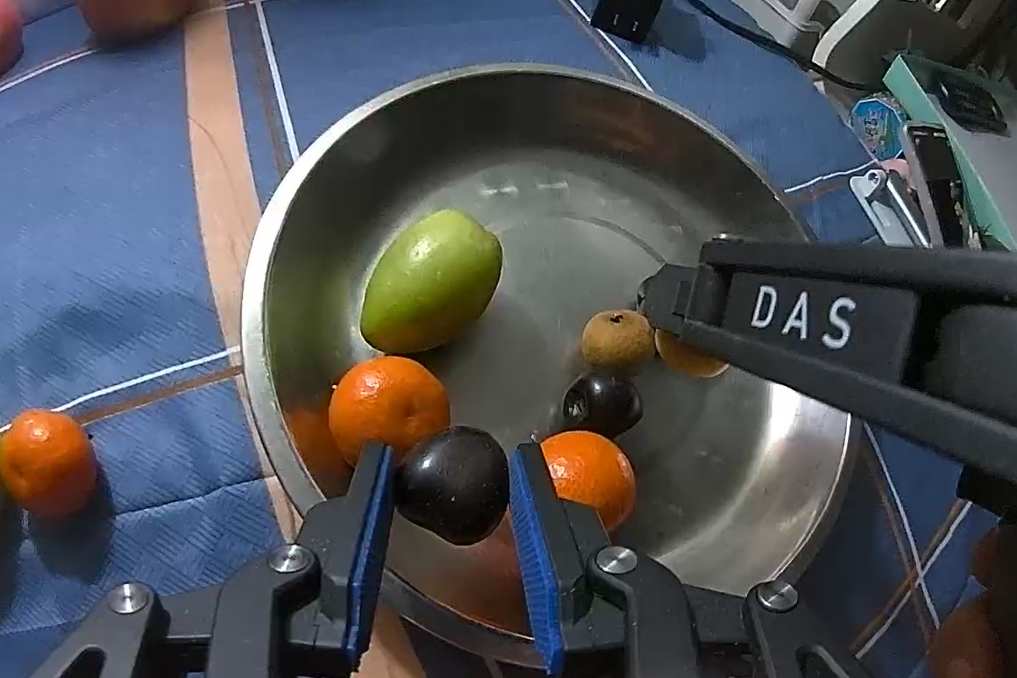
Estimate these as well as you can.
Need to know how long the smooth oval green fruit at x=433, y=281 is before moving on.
5.2 cm end to end.
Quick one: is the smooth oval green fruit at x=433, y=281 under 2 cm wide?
no
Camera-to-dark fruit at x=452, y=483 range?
11.4 cm.
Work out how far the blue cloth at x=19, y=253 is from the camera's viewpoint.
Depth: 18.4 cm.
